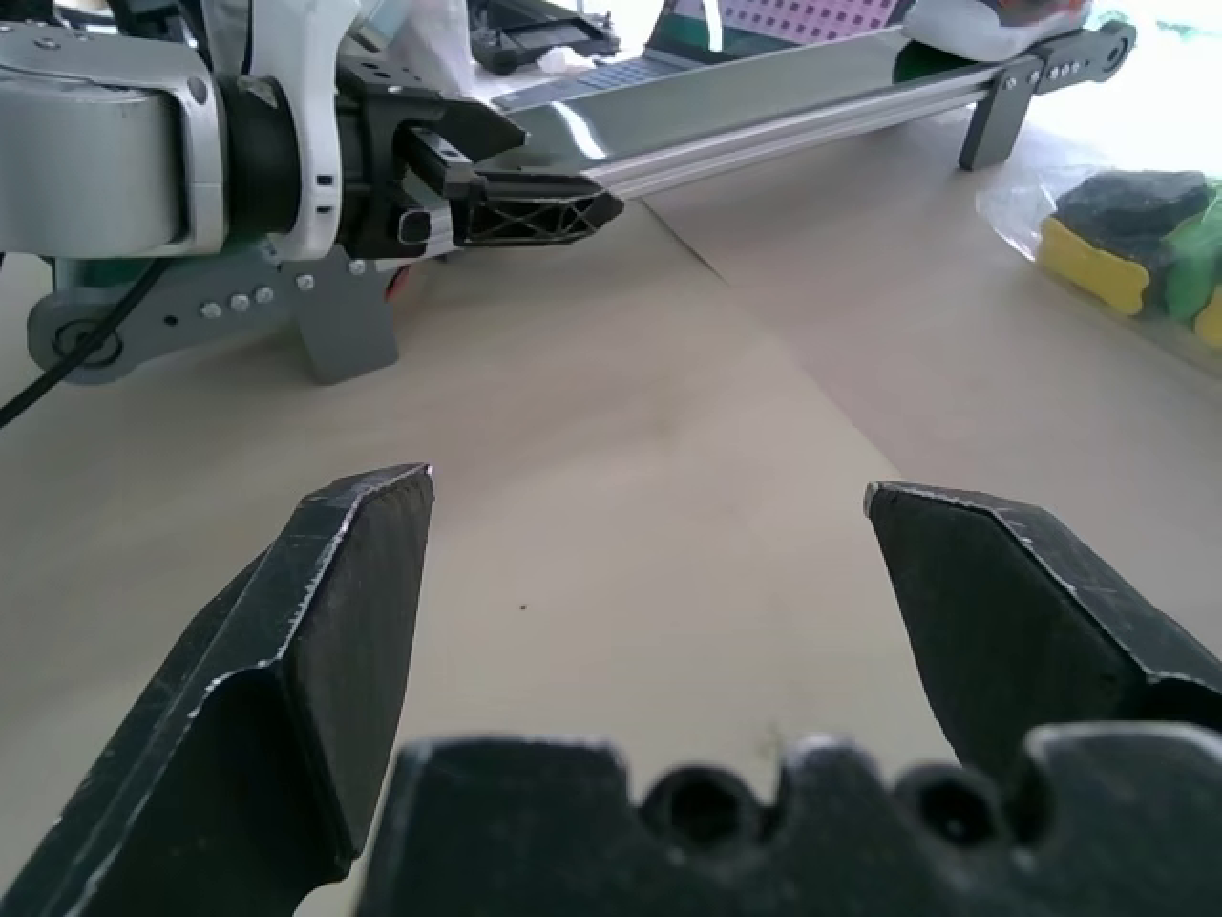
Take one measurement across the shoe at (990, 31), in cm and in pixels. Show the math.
Physical size ≈ 10.2 cm
Edges: (904, 31), (1072, 31)
Size in the image = 1072 - 904 = 168 px
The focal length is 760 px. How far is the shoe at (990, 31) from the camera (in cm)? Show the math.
Distance = focal length · physical size / size in the image = 760 · 10.2 / 168 = 46.1 cm
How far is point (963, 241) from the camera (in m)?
0.43
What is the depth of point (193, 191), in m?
0.21
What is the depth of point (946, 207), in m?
0.46
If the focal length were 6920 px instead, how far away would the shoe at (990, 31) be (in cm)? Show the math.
Distance = focal length · physical size / size in the image = 6920 · 10.2 / 168 = 420.1 cm
